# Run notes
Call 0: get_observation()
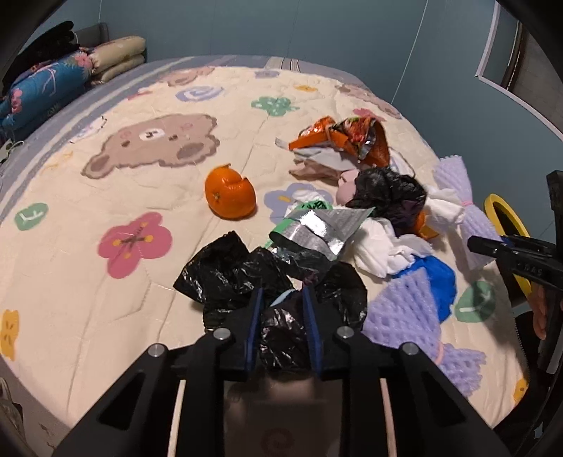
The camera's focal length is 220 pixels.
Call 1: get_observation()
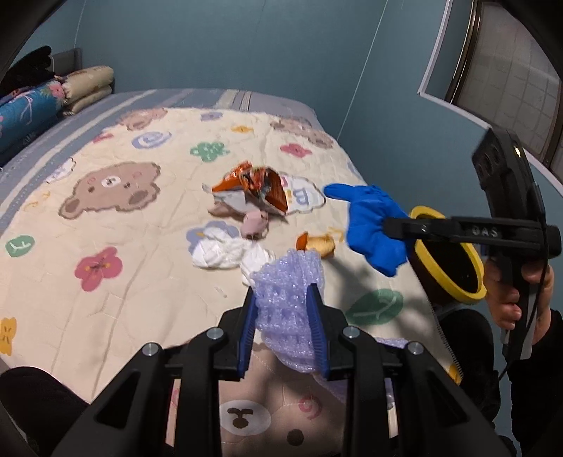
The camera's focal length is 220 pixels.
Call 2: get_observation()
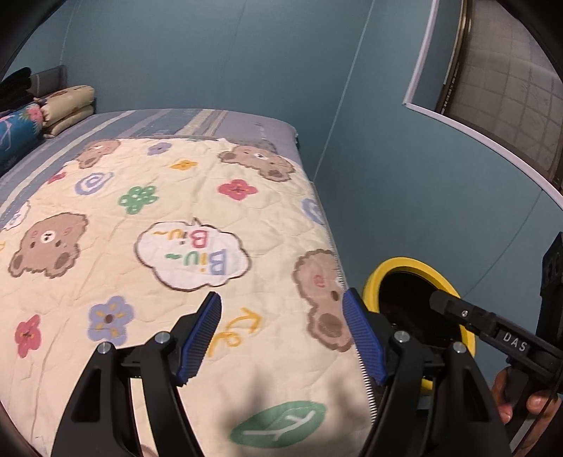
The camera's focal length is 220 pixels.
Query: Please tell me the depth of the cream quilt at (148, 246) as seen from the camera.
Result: 31.3 cm
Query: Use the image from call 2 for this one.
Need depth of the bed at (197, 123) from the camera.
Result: 100.3 cm
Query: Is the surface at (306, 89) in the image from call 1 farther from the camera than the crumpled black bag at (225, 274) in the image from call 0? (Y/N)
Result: Y
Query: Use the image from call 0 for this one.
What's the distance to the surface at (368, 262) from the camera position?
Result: 17.6 cm
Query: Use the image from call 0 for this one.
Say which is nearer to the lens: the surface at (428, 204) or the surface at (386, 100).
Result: the surface at (428, 204)
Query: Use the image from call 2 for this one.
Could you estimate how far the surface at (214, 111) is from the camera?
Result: 129.3 cm
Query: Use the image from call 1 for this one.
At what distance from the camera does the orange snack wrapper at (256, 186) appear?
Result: 31.3 cm
